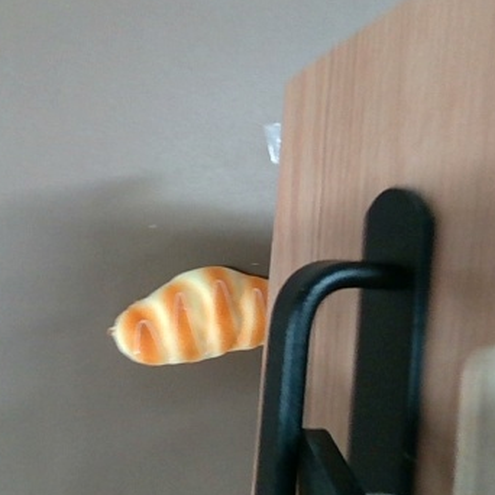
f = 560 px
fingertip-to-handle bar located at (280, 413) lateral offset	right by 4.1 centimetres
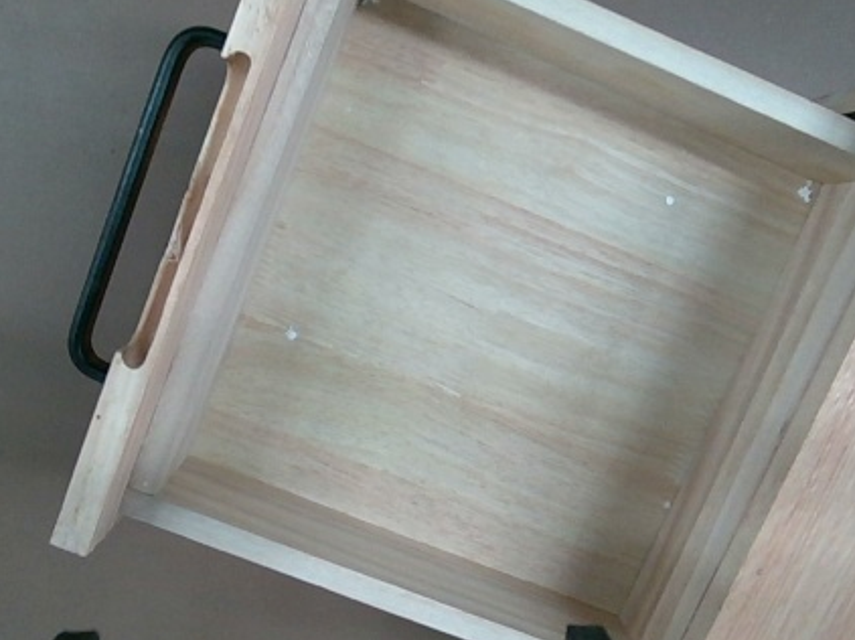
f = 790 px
fingertip-to-handle located at (128, 209) lateral offset	left by 10.8 centimetres
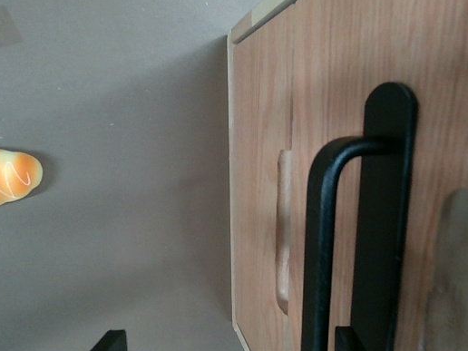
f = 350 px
fingertip-to-top drawer located at (261, 209) lateral offset	right by 1.9 centimetres
